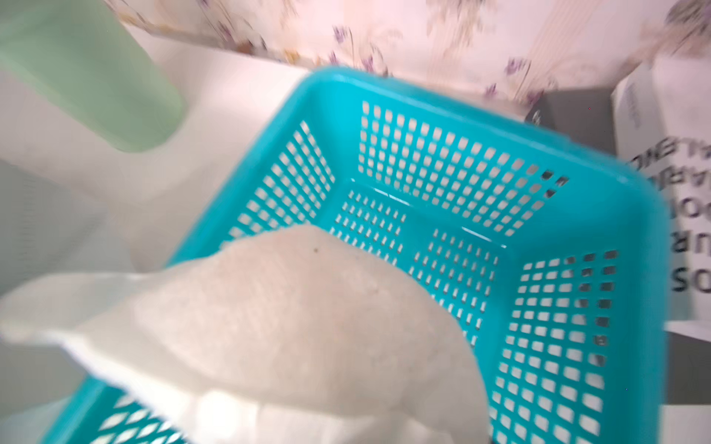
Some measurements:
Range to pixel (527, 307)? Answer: roughly 217 millimetres
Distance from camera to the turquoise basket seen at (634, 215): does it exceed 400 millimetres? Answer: no
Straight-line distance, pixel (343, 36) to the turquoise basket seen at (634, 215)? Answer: roughly 364 millimetres
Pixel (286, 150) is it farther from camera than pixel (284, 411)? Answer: yes
